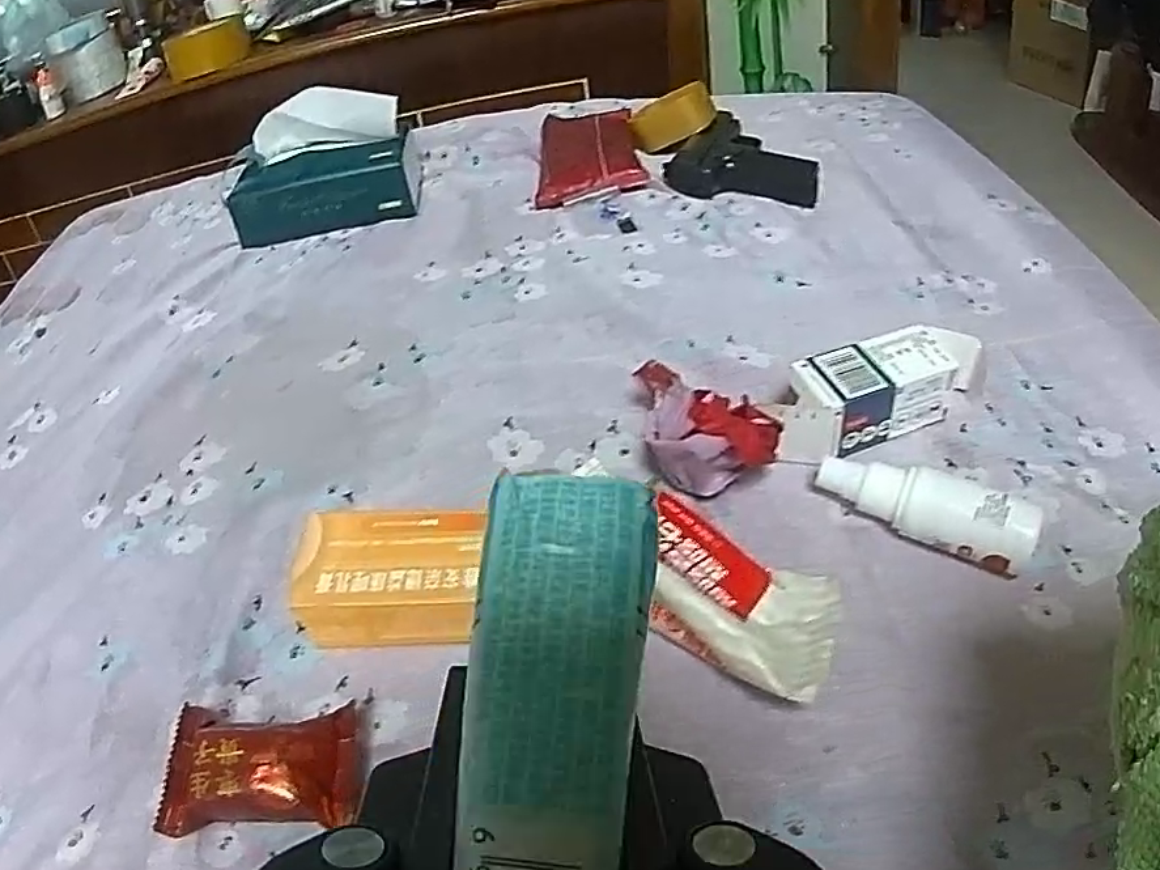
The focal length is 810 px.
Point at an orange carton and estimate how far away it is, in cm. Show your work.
Location: (372, 577)
Opposite edges: (387, 512), (387, 644)
Size in the image = 644 - 512 = 132 px
True size: about 5.4 cm
Distance from the camera = focal length * true size / size in the image = 810 * 5.4 / 132 = 33.1 cm
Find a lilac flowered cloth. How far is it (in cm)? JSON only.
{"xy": [59, 564], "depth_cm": 36.5}
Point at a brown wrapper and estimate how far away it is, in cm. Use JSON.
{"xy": [226, 771], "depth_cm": 24.2}
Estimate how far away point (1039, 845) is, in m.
0.206
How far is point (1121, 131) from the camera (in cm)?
217.8
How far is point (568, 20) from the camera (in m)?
0.811
